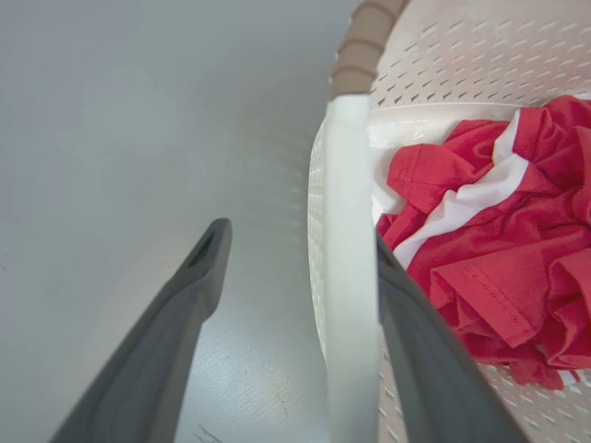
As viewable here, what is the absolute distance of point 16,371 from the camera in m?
0.19

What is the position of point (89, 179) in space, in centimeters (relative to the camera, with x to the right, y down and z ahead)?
(-13.3, -2.7, 18.5)

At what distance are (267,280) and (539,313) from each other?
0.16 meters

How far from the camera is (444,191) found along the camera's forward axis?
0.646 ft

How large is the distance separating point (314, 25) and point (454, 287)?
0.19m

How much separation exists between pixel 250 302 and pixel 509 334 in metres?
0.16

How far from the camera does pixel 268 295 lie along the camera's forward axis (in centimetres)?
22.1

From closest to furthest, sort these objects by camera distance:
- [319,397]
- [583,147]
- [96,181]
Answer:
[583,147] → [96,181] → [319,397]

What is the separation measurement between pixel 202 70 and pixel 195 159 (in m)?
0.06

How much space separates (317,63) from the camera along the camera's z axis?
0.21m

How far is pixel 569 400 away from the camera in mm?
187

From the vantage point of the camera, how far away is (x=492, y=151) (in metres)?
0.20

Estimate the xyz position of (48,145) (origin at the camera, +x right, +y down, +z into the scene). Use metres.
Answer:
(-0.157, -0.048, 0.178)

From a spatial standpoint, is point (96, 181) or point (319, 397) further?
point (319, 397)

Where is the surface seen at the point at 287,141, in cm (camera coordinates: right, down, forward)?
(-0.6, -5.6, 20.9)

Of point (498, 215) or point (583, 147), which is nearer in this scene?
point (583, 147)

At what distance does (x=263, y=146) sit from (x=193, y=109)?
0.170 feet

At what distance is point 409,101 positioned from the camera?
19.1cm

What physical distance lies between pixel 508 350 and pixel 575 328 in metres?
0.07

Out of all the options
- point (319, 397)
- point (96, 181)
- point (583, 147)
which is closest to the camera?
point (583, 147)

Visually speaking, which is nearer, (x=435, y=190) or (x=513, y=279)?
(x=513, y=279)

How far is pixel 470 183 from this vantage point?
0.19m

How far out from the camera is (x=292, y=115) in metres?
0.21
